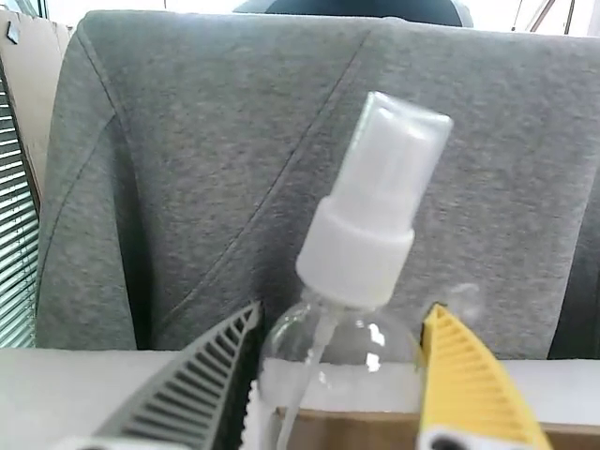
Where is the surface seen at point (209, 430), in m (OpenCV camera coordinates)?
(-0.018, 0.040, 0.082)

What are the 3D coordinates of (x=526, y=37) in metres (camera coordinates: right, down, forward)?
(0.122, -0.103, 0.232)

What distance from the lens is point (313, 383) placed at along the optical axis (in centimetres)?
10.1

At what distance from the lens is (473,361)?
0.325 ft

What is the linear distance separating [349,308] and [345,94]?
17.3 cm

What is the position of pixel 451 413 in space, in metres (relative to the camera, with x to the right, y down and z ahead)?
(0.029, 0.037, 0.084)

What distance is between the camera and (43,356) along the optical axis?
26.7cm

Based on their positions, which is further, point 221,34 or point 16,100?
point 16,100

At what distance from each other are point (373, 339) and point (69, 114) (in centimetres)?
25.5

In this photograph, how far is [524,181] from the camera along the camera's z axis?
25.7 centimetres

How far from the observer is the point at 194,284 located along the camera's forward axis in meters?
0.30

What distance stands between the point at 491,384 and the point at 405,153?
0.172 feet

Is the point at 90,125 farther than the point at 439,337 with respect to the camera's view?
Yes

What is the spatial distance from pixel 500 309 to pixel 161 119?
0.851ft

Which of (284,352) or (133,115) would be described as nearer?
(284,352)

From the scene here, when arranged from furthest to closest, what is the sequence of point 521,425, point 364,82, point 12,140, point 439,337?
1. point 12,140
2. point 364,82
3. point 439,337
4. point 521,425

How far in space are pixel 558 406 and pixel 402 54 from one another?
0.22 meters

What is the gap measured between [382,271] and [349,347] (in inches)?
0.78

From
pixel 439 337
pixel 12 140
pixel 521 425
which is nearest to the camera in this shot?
pixel 521 425

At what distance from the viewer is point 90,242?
0.954ft

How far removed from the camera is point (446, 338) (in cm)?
10.9

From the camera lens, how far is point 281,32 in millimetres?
241

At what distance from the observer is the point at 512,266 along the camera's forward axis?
0.29 meters
